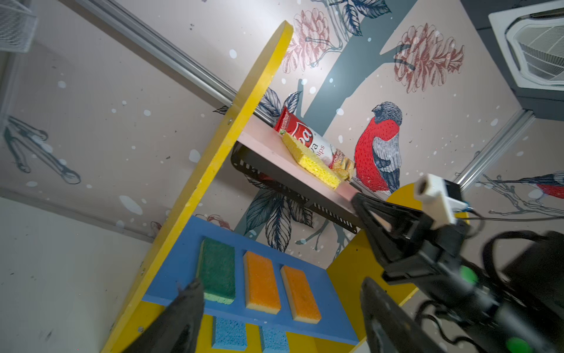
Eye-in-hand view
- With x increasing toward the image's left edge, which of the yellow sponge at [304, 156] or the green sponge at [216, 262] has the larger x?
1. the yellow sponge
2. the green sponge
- 2
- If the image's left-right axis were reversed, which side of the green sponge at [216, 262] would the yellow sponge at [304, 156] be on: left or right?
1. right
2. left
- 2
